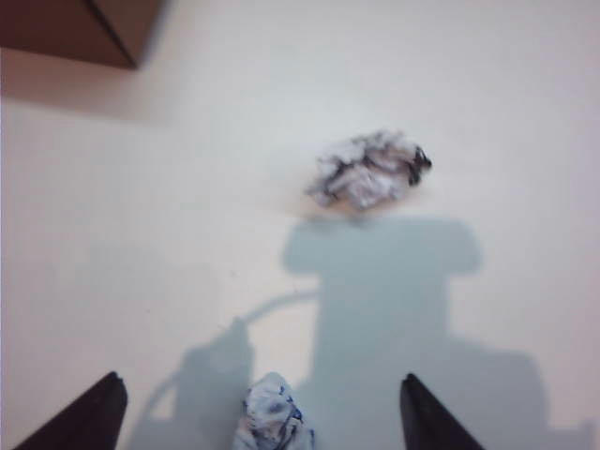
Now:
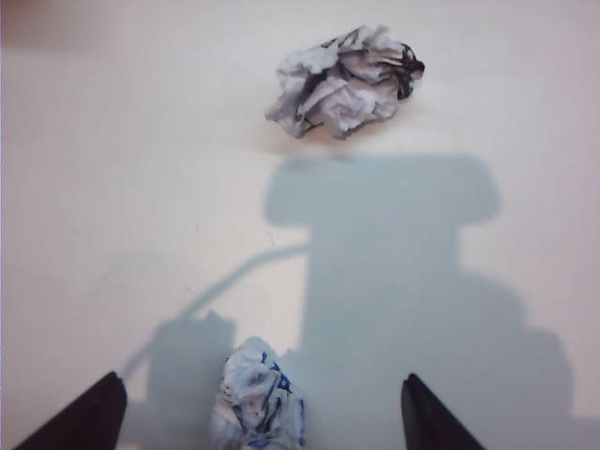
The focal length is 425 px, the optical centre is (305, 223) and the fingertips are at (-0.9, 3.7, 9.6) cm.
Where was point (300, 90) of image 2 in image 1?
[332, 173]
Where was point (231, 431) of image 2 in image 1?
out of view
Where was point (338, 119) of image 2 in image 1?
[361, 198]
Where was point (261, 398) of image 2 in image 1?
[279, 425]
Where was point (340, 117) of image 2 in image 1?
[362, 196]
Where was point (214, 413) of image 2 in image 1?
[235, 436]
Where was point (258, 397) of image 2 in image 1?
[277, 423]
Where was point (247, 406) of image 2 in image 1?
[265, 432]
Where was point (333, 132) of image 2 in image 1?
[354, 205]
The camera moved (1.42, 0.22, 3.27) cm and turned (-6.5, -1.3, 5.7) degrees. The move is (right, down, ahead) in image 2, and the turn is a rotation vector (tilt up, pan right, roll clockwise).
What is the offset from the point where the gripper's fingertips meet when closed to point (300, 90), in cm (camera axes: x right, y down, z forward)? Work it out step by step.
Same point in image 1: (332, 173)
Lens distortion: small
Without the rotation = (332, 173) rotated by (6.5, 1.3, -5.7) degrees = (335, 120)
Disparity in x = 335 - 300 = 35 px
Pixels from centre = 335 - 305 = 30 px
Depth = (focal length · move right - pixels from centre · move ahead) / disparity = (425 · 1.42 - 30 · 3.27) / 35 = (603.5 - 98.1) / 35 = 505.4 / 35 = 14.4 cm
Right of the camera = (x - centre x) · depth / focal length = (300 - 305) · 14.4 / 425 = -0.2 cm
Down from the camera = (y - centre y) · depth / focal length = (90 - 223) · 14.4 / 425 = -4.5 cm
Offset = (right, down, depth) - fingertips = (-0.2, -4.5, 14.4) - (-0.9, 3.7, 9.6) = (0.7, -8.2, 4.8) cm
Between the fingers? no
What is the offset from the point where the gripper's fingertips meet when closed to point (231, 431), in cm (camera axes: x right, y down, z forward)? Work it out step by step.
Same point in image 1: out of view, so can't triangulate
Depth by eye ≈ 13.6 cm
Right of the camera = (x - centre x) · depth / focal length = (231 - 305) · 13.6 / 425 = -2.4 cm
Down from the camera = (y - centre y) · depth / focal length = (431 - 223) · 13.6 / 425 = 6.7 cm
Offset = (right, down, depth) - fingertips = (-2.4, 6.7, 13.6) - (-0.9, 3.7, 9.6) = (-1.5, 3.0, 4.0) cm
Between the fingers? no
